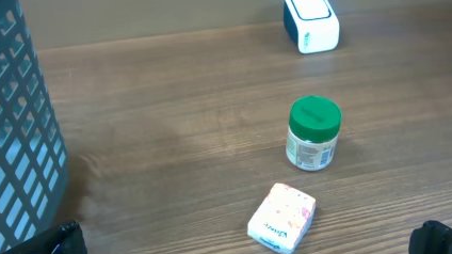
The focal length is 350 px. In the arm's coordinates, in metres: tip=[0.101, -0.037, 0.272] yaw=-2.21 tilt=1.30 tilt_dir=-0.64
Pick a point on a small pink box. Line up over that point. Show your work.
Small pink box: at (283, 219)
Spot straight below the gripper: below the image
Error right in the image ≈ 0.036 m
Error up in the image ≈ 0.168 m
Image right, in the arm's axes = (cos(yaw), sin(yaw)) = (cos(-2.21), sin(-2.21)) = (-0.597, -0.803)
Image up, in the arm's axes = (-sin(yaw), cos(yaw)) = (0.803, -0.597)
Move = error right × image right + error up × image up = 0.036 × (-0.597, -0.803) + 0.168 × (0.803, -0.597) = (0.113, -0.129) m
Target = tip + move = (0.101, -0.037) + (0.113, -0.129) = (0.214, -0.166) m
Length of the move = √(0.113² + (-0.129)²) = 0.171 m
Already lined up (within 0.02 m)? 0.171 ≥ 0.02, so no
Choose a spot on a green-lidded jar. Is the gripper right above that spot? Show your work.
Green-lidded jar: at (313, 132)
Spot straight below the gripper: below the image
Error right in the image ≈ 0.077 m
Error up in the image ≈ 0.259 m
Image right, in the arm's axes = (cos(yaw), sin(yaw)) = (cos(-2.21), sin(-2.21)) = (-0.597, -0.803)
Image up, in the arm's axes = (-sin(yaw), cos(yaw)) = (0.803, -0.597)
Move = error right × image right + error up × image up = 0.077 × (-0.597, -0.803) + 0.259 × (0.803, -0.597) = (0.162, -0.216) m
Target = tip + move = (0.101, -0.037) + (0.162, -0.216) = (0.263, -0.253) m
Length of the move = √(0.162² + (-0.216)²) = 0.270 m
Lined up (within 0.02 m)? 0.270 ≥ 0.02, so no
